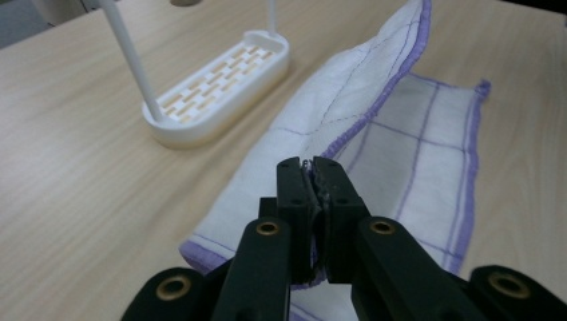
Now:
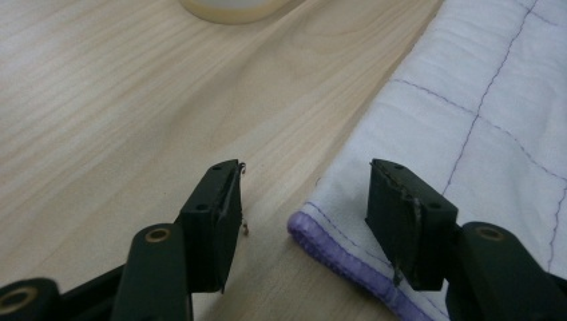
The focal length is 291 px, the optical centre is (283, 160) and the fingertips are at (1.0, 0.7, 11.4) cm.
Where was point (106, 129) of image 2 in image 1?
[107, 234]
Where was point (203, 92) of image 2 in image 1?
[170, 201]
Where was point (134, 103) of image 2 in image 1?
[125, 214]
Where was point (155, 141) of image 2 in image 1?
[139, 238]
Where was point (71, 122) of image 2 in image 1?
[84, 233]
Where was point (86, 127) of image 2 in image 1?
[94, 235]
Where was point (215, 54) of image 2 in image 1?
[178, 172]
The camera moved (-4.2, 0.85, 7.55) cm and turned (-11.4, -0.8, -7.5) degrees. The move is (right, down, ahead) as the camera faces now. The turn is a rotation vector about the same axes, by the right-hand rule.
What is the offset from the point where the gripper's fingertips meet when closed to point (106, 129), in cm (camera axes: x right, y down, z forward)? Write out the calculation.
Match in image 1: (107, 234)
Lens distortion: small
Without the rotation = (107, 234) rotated by (11.4, 0.8, 7.5) degrees = (112, 152)
Shift in y = 152 - 129 = 23 px
Pixels from centre = 152 - 160 = -8 px
Depth = (focal length · move down - pixels from centre · move ahead) / shift = (291 · 0.85 - (-8) · 7.55) / 23 = (247.35 - (-60.4)) / 23 = 307.75 / 23 = 13.4 cm
Right of the camera = (x - centre x) · depth / focal length = (106 - 283) · 13.4 / 291 = -8.2 cm
Down from the camera = (y - centre y) · depth / focal length = (129 - 160) · 13.4 / 291 = -1.4 cm
From the fingertips = (right, down, depth) - fingertips = (-8.2, -1.4, 13.4) - (1.0, 0.7, 11.4) = (-9.2, -2.1, 2.0) cm
Between the fingers? no
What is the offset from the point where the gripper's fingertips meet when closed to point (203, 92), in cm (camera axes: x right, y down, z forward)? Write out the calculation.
Match in image 1: (170, 201)
Lens distortion: small
Without the rotation = (170, 201) rotated by (11.4, 0.8, 7.5) degrees = (174, 128)
Shift in y = 128 - 92 = 36 px
Pixels from centre = 128 - 160 = -32 px
Depth = (focal length · move down - pixels from centre · move ahead) / shift = (291 · 0.85 - (-32) · 7.55) / 36 = (247.35 - (-241.6)) / 36 = 488.95 / 36 = 13.6 cm
Right of the camera = (x - centre x) · depth / focal length = (203 - 283) · 13.6 / 291 = -3.7 cm
Down from the camera = (y - centre y) · depth / focal length = (92 - 160) · 13.6 / 291 = -3.2 cm
From the fingertips = (right, down, depth) - fingertips = (-3.7, -3.2, 13.6) - (1.0, 0.7, 11.4) = (-4.7, -3.9, 2.2) cm
Between the fingers? no
